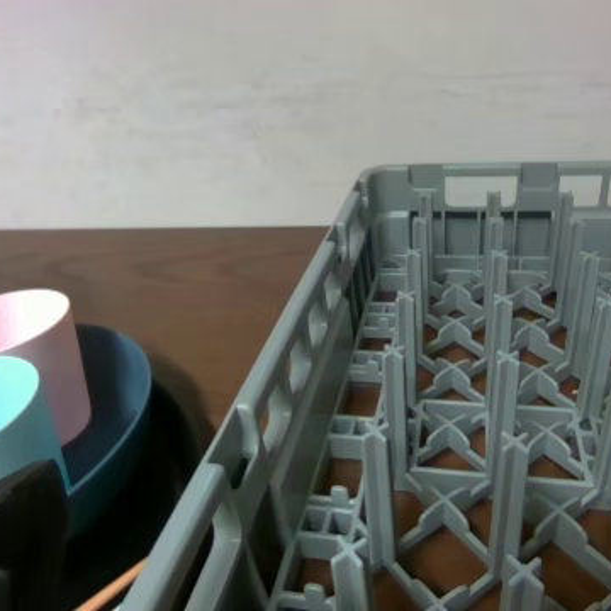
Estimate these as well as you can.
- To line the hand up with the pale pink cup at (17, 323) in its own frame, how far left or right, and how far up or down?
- left 200 mm, down 73 mm
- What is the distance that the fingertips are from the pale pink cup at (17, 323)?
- 302 mm
